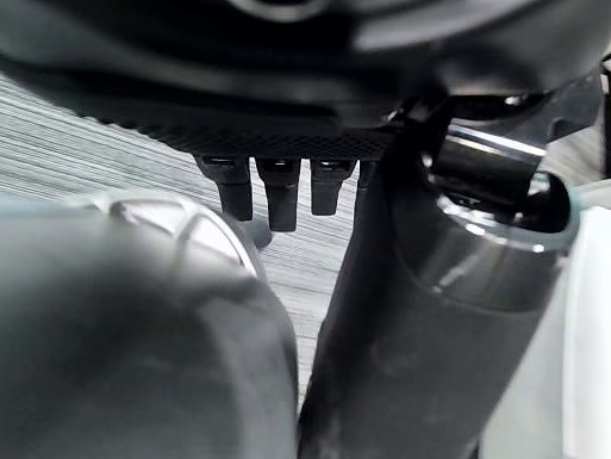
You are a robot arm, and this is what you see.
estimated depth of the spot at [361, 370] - 6.8 centimetres
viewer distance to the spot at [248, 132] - 7.1 centimetres
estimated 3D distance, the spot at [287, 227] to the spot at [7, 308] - 10.8 centimetres
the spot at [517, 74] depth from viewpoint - 5.3 centimetres
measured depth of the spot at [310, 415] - 8.4 centimetres
